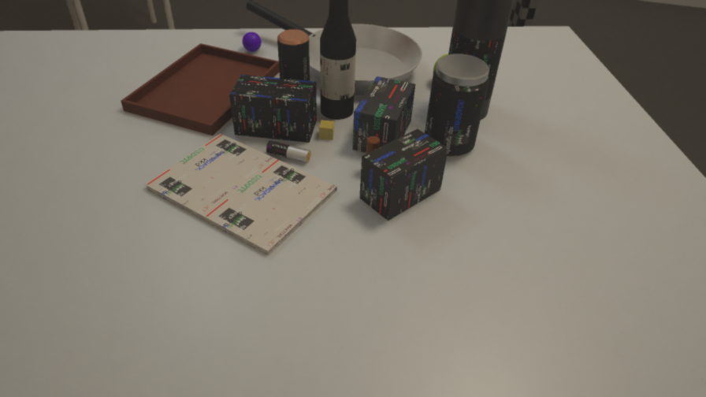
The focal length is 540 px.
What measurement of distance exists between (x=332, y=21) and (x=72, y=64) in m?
0.568

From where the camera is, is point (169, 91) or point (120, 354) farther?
point (169, 91)

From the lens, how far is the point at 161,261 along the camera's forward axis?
0.702 meters

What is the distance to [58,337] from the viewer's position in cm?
61.3

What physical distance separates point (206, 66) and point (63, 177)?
0.379 meters

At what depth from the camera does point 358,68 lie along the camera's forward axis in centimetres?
109.6

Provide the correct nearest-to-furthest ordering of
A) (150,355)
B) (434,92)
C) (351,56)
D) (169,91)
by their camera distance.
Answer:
(150,355)
(434,92)
(351,56)
(169,91)

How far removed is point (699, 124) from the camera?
2.372m

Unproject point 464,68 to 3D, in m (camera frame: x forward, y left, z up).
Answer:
(0.817, -0.168, 0.196)

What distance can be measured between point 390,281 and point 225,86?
1.795 ft

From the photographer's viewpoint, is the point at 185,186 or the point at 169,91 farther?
the point at 169,91

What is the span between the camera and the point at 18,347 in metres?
0.601

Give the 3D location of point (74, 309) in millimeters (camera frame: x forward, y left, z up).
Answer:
(641, 329, -132)

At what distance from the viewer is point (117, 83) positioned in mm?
1027

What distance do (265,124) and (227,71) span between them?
243mm

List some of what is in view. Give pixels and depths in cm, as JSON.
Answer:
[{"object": "ball", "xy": [251, 42], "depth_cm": 111.4}, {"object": "box", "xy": [274, 108], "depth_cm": 86.9}, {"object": "book", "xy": [243, 191], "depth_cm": 79.5}, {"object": "cube", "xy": [326, 130], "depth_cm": 90.2}]

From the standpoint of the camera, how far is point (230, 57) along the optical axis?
3.624ft

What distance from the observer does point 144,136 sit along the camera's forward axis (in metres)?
0.904
